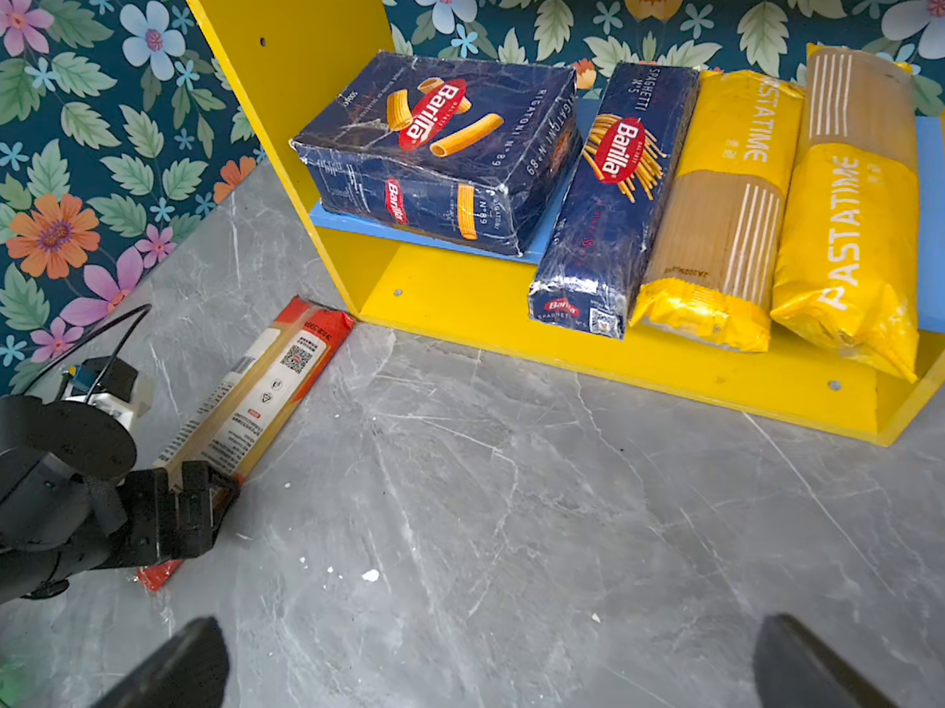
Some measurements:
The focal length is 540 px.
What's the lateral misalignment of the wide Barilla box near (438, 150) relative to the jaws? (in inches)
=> Roughly 1.2 inches to the left.
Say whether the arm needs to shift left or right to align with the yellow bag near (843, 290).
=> Right, judging by the image.
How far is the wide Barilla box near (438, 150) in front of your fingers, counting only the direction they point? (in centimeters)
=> 35.4 centimeters more.
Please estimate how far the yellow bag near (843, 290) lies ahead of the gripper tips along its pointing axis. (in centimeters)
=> The yellow bag near (843, 290) is 20.4 centimeters ahead.
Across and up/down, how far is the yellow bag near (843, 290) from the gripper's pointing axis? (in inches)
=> Go 7.6 inches to the right and 0.9 inches down.
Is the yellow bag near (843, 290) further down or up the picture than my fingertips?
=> The yellow bag near (843, 290) is further up in the picture.
